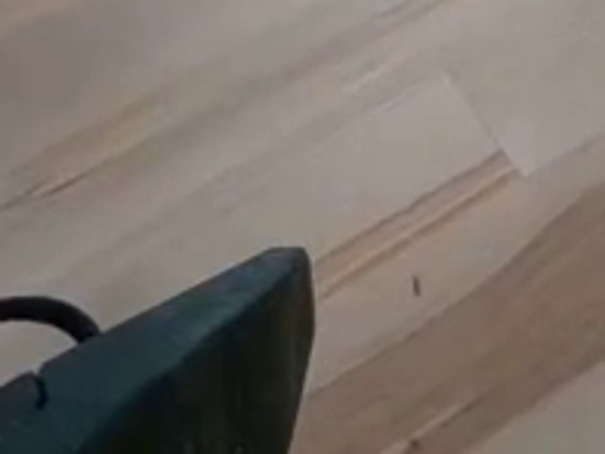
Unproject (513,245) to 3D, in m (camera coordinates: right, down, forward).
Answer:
(0.060, 0.006, 0.281)

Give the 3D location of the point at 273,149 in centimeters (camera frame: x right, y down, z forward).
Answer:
(-0.7, -2.4, 31.2)

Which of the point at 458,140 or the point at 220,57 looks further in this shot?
the point at 220,57

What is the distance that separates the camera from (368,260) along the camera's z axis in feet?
0.96

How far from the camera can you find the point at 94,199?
1.054ft

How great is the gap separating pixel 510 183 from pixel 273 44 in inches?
3.54

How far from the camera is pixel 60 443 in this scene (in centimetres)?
7.2

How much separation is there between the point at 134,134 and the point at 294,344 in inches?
8.99

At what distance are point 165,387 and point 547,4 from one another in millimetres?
253

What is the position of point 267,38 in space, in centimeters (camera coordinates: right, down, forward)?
(-1.0, -6.0, 32.6)

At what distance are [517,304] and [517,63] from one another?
0.250 feet

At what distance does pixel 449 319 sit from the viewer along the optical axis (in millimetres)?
279

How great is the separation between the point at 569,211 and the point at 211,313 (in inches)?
8.05

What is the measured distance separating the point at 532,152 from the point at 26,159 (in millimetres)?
154

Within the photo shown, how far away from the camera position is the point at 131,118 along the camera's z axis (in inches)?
12.90

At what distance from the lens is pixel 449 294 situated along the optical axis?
282 mm

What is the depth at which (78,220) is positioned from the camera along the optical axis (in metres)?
0.32

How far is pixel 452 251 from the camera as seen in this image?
285 millimetres

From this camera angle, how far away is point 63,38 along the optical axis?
0.34 meters
